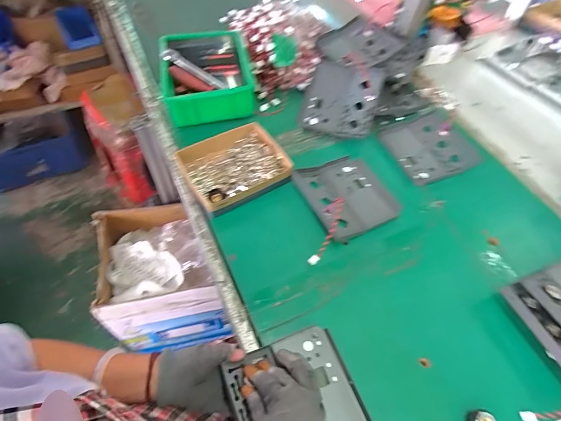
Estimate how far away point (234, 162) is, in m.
0.584
